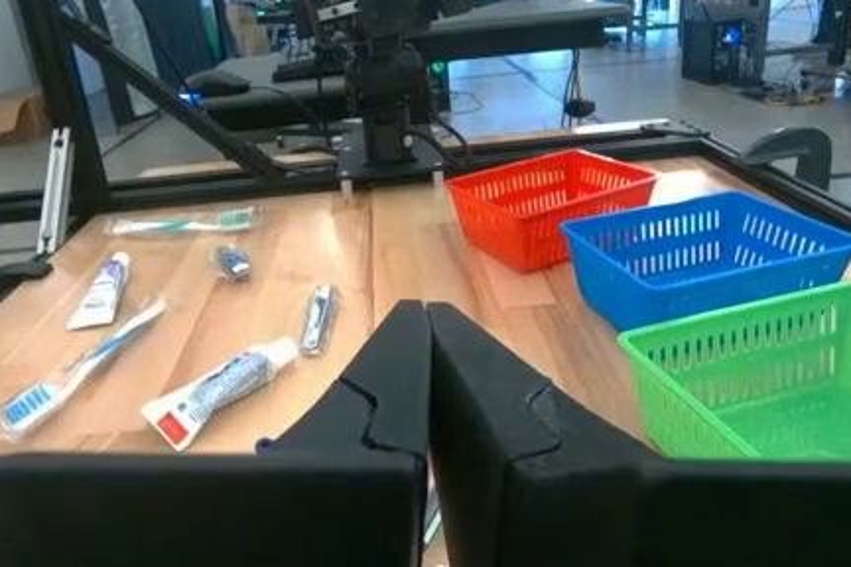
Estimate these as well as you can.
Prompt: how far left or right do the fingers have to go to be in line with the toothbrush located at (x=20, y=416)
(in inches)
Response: Left by 8.8 in

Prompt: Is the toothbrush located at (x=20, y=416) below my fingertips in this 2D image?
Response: Yes

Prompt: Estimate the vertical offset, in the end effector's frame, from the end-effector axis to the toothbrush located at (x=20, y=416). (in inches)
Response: Down by 7.4 in

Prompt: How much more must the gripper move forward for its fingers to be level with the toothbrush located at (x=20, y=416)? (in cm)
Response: 21.9 cm

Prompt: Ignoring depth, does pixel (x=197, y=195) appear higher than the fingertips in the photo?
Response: Yes

